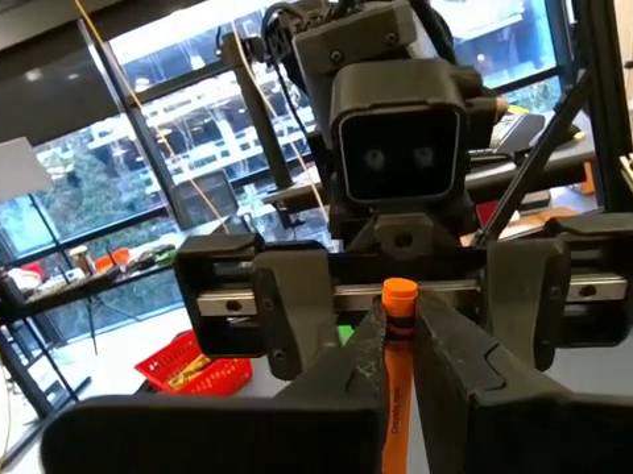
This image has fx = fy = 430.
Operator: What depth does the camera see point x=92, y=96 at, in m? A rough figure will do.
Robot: 3.14 metres.
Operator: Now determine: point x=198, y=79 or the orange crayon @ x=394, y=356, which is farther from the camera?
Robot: Point x=198, y=79.
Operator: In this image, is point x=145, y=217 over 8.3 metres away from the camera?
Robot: No.
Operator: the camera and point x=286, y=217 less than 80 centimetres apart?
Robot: No.
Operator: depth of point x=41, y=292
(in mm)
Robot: 2098 millimetres.
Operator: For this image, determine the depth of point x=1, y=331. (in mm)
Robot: 2249 millimetres.
